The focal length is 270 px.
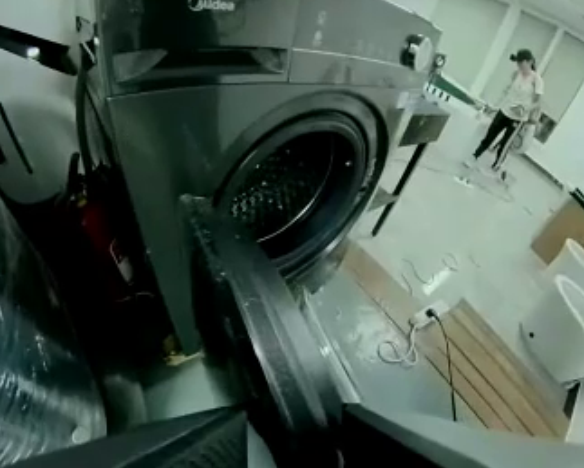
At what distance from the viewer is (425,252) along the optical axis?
1729 mm

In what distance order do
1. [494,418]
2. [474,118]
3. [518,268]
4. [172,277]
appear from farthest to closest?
[474,118], [518,268], [494,418], [172,277]

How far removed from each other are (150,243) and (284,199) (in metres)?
0.419

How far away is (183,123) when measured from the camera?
0.294m

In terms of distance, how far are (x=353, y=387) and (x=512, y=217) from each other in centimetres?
285.8

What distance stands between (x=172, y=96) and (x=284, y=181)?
18.47 inches

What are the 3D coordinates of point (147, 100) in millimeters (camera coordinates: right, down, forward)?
(-146, -141, 253)

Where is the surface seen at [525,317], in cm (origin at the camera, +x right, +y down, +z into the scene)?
(164.3, 52.8, 150.7)

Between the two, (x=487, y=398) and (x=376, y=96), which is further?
(x=487, y=398)

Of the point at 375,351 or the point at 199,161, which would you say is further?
the point at 375,351

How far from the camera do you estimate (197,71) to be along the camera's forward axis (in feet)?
0.870

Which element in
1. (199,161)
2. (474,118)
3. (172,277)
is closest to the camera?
(199,161)

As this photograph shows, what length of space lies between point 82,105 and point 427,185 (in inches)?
101.13

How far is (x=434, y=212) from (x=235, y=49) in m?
2.220

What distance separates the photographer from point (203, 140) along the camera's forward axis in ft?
1.054

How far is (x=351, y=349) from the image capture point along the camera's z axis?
0.840 metres

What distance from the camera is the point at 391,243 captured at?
5.628 feet

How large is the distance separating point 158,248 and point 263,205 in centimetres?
37.8

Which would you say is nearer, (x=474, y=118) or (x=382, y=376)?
(x=382, y=376)

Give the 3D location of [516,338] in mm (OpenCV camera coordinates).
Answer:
(1429, 617, 1353)

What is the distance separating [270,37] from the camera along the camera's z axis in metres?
0.281

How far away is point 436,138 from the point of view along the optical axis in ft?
3.976

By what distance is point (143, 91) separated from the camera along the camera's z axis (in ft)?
0.807
